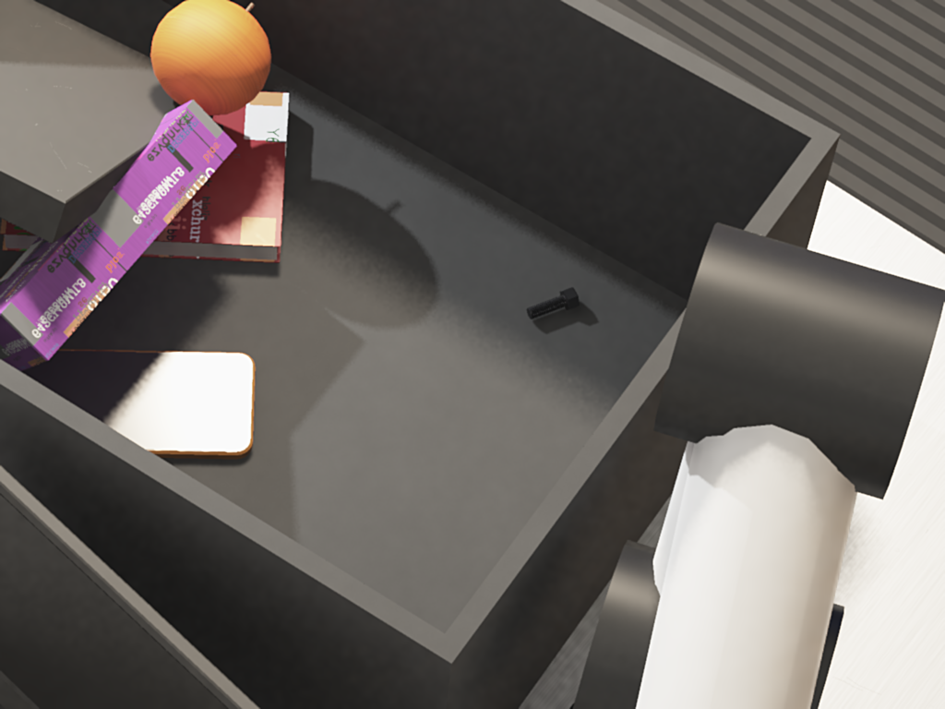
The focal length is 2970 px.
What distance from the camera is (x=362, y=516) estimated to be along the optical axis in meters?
1.774

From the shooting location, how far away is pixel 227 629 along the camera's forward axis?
1626mm

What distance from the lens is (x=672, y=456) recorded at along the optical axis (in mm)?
1733

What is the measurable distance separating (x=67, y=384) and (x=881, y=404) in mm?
582

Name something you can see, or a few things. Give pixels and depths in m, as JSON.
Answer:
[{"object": "box", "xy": [105, 238], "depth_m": 1.745}]

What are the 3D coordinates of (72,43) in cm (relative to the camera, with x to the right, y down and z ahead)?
(-25.1, -19.5, 186.2)

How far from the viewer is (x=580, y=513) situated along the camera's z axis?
1.581 m

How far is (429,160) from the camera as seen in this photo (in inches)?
75.28

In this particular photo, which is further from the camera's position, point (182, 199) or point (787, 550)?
point (182, 199)

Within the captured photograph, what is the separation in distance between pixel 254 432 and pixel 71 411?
0.262 meters

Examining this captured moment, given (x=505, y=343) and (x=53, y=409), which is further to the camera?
(x=505, y=343)

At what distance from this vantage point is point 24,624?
1.624 metres

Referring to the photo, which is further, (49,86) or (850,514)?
(49,86)

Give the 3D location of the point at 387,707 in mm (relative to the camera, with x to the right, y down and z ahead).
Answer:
(-45, 188, 1577)

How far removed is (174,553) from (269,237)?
1.045 ft

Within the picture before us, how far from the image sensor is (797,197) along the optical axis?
1.658m

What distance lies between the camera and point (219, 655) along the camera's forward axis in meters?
1.662

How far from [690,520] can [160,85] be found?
21.90 inches
